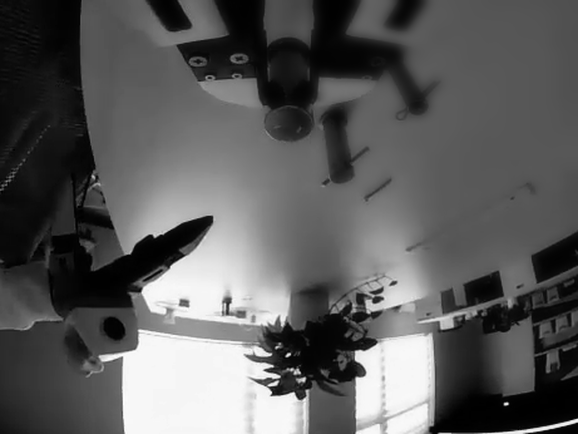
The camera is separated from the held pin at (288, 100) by 9.6 centimeters.
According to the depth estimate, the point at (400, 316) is 338.4 centimeters from the camera.
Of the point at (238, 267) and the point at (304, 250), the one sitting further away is the point at (238, 267).
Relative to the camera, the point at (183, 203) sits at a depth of 35.5 centimeters.
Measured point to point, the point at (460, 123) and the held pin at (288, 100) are 21.6 centimeters apart.
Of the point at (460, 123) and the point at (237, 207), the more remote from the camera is the point at (237, 207).
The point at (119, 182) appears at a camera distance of 30.4 centimeters.
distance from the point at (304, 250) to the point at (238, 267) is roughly 19.0 centimeters
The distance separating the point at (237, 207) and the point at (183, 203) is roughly 7.8 centimeters.
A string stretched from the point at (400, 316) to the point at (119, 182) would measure 386.7 centimeters.
